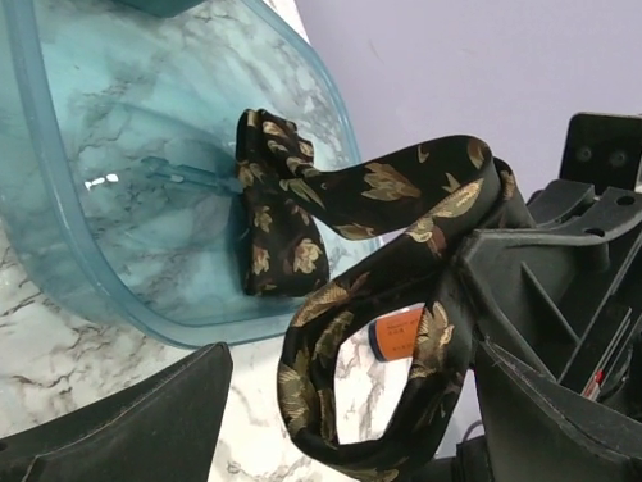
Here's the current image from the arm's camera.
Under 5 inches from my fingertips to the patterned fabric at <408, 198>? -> Yep.
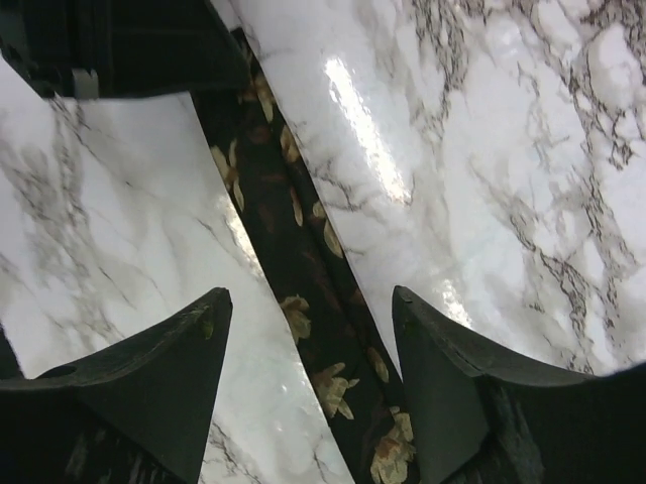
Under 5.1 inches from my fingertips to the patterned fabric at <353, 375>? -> Yep.
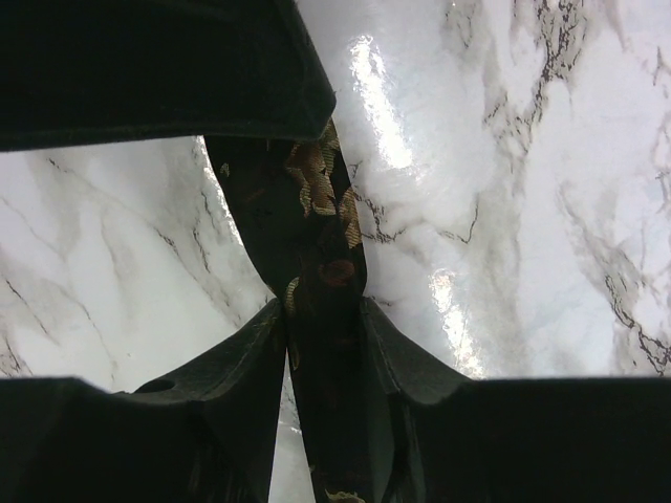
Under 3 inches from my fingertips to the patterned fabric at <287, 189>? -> Yep.
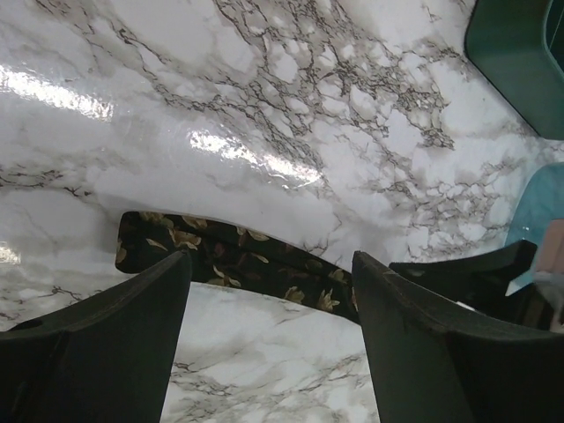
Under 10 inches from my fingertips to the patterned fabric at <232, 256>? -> Yep.
